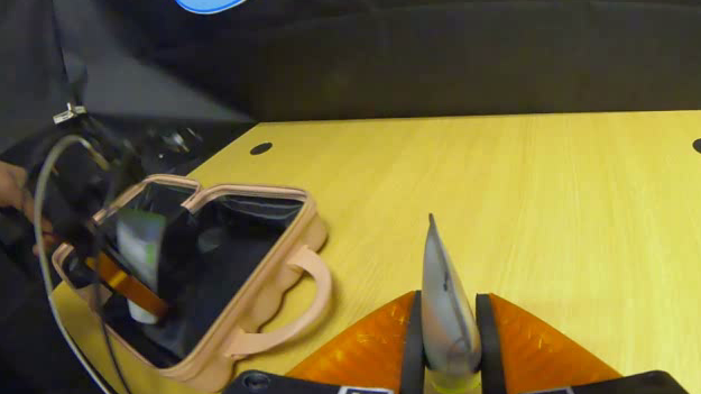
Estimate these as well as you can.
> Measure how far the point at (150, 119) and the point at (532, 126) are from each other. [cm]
93.9
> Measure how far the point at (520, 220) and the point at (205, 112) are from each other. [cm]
82.7
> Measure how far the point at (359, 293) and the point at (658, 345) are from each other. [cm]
30.4
